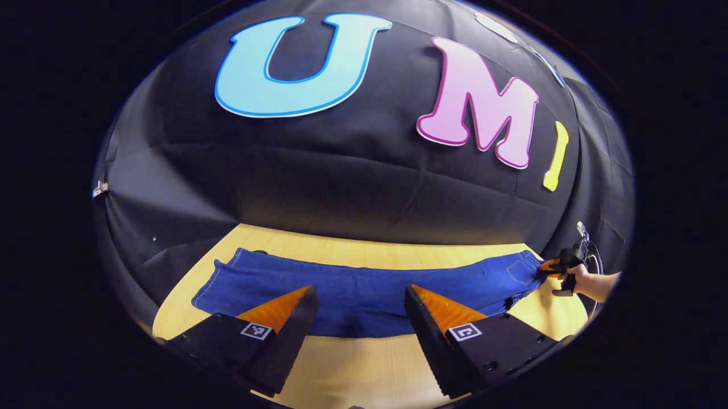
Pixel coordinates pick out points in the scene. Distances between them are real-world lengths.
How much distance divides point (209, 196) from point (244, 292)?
0.33m

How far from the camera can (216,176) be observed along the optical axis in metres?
0.34

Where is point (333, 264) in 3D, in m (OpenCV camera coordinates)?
(-0.073, 0.158, 0.420)

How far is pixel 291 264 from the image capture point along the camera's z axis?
374mm

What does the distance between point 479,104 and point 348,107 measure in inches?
10.62

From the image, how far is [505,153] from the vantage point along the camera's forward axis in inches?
12.94

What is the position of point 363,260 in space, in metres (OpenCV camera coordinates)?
(0.000, 0.156, 0.451)

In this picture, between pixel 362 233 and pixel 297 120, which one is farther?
pixel 362 233

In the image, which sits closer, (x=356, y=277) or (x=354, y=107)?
(x=354, y=107)

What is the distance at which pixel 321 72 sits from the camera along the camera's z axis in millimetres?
223

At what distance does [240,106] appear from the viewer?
23.0cm

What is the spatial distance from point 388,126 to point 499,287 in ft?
1.79

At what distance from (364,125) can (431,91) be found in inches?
5.94

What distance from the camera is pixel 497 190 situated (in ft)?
1.33

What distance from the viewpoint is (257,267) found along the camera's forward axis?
335mm

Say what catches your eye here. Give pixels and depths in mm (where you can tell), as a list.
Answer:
- cuffs [219,278]: 264 mm
- jeans [364,289]: 351 mm
- table [364,369]

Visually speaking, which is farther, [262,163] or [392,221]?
[392,221]

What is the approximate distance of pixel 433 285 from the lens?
1.262ft
